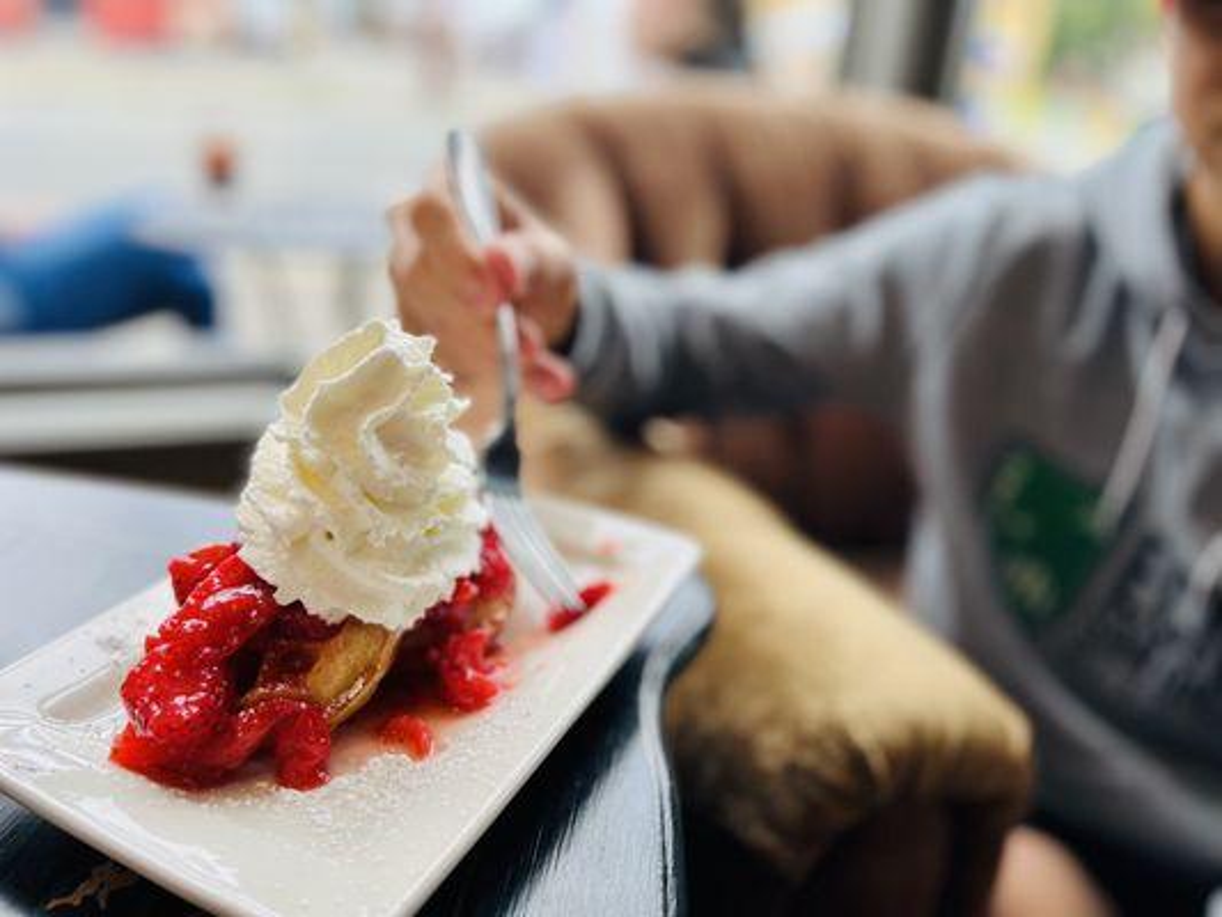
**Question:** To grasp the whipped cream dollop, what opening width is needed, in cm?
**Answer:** 6.5

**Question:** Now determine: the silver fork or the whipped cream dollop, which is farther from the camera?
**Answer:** silver fork

